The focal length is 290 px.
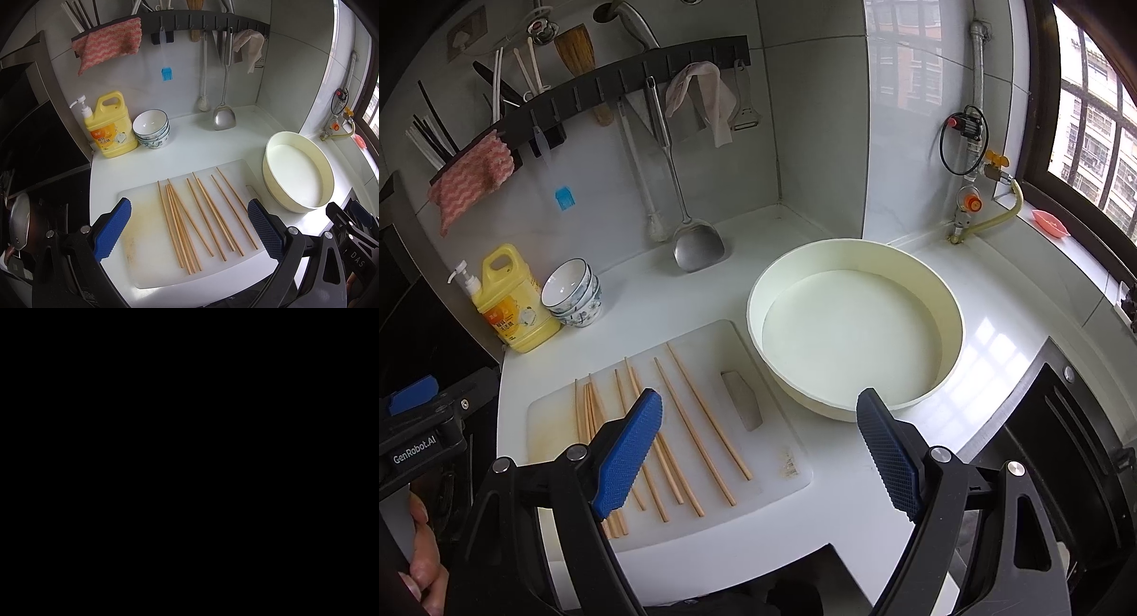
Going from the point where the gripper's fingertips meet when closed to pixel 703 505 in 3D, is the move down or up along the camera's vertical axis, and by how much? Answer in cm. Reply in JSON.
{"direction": "down", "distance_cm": 16.6}

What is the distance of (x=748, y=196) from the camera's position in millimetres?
593

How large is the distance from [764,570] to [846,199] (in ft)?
1.728

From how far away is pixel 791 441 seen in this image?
1.039ft

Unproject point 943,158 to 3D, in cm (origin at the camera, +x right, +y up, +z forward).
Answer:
(31.9, 28.5, 37.0)

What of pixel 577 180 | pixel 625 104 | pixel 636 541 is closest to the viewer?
pixel 636 541

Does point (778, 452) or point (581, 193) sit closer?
point (778, 452)

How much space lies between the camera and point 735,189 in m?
0.566

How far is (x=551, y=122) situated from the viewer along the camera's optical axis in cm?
27.1

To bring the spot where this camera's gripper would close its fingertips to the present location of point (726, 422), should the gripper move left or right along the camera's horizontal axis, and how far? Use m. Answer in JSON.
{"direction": "left", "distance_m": 0.042}

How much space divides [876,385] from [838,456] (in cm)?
9.8

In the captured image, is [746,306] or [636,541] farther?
[746,306]

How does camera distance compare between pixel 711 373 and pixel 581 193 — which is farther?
pixel 581 193

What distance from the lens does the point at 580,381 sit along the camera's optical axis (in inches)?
15.69

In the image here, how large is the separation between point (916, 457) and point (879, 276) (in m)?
0.431

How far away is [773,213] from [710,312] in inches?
12.04

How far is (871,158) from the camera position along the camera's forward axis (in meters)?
0.343

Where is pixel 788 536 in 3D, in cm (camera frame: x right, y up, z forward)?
(3.1, -22.8, 24.9)

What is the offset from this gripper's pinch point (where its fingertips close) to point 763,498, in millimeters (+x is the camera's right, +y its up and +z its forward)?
(3, -154, 146)

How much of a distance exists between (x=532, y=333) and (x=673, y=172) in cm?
41.3

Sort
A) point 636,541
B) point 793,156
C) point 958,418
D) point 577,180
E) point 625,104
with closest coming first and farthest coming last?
point 636,541 < point 958,418 < point 625,104 < point 577,180 < point 793,156

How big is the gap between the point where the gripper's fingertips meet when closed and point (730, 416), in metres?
0.232

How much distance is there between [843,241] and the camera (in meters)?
0.437

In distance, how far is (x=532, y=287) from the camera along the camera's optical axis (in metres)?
0.416

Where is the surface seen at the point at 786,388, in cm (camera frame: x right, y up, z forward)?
(3.0, -7.5, 32.2)

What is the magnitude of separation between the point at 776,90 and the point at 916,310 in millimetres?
473

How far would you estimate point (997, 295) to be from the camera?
16.65 inches
